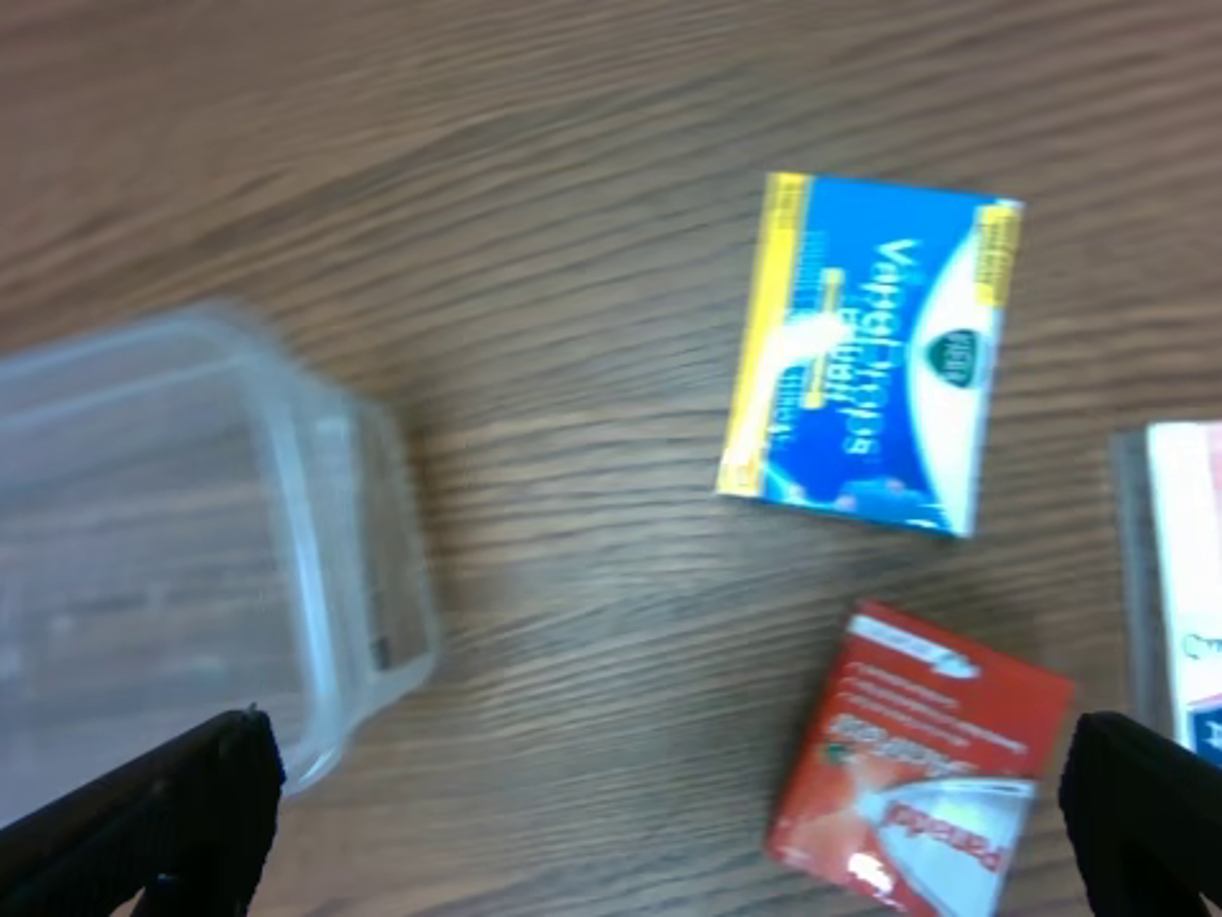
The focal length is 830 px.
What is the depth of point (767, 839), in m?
0.287
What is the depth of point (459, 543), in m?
0.309
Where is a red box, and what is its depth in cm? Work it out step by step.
Position in the image: (935, 724)
Endpoints: (809, 727), (1026, 808)
Size in the image = √((1026 − 809)² + (808 − 727)²) = 232 px
Real size ≈ 6.9 cm
Depth = focal length × real size ÷ size in the image = 830 × 6.9 ÷ 232 = 24.7 cm
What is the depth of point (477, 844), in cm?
29.8
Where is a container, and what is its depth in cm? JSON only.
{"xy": [138, 551], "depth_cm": 32.3}
